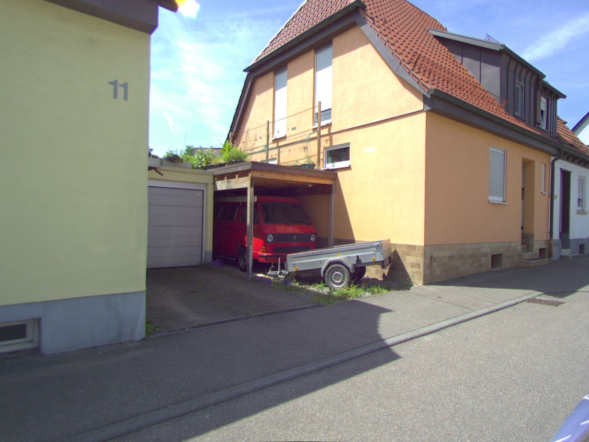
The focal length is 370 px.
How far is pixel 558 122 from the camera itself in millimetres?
16600

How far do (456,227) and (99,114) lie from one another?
24.6 ft

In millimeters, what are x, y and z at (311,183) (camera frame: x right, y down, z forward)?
(496, -1014, 10185)

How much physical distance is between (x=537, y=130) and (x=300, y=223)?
7446 mm

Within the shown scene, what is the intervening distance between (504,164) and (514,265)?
110 inches

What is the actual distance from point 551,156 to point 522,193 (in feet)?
8.87

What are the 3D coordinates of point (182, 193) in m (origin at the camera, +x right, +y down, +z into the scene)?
(-2.85, -0.66, 9.35)

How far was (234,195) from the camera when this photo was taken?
37.0ft

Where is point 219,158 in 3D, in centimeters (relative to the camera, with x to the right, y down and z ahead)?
(-208, -167, 1023)

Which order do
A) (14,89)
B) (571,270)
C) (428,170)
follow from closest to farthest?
1. (14,89)
2. (428,170)
3. (571,270)

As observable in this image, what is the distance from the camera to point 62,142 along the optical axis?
12.5 feet

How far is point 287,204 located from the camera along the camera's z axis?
9847mm

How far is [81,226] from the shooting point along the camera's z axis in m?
3.91

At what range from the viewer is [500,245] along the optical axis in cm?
977

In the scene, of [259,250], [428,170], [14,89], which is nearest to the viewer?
[14,89]

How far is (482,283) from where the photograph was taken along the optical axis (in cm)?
790

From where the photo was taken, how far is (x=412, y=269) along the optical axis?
7869mm

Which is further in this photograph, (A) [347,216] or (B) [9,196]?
(A) [347,216]

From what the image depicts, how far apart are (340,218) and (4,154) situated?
24.3 feet

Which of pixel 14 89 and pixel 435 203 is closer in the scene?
pixel 14 89

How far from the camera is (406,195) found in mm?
8089

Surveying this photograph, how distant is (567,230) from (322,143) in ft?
34.3

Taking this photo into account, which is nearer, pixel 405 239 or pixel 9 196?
pixel 9 196
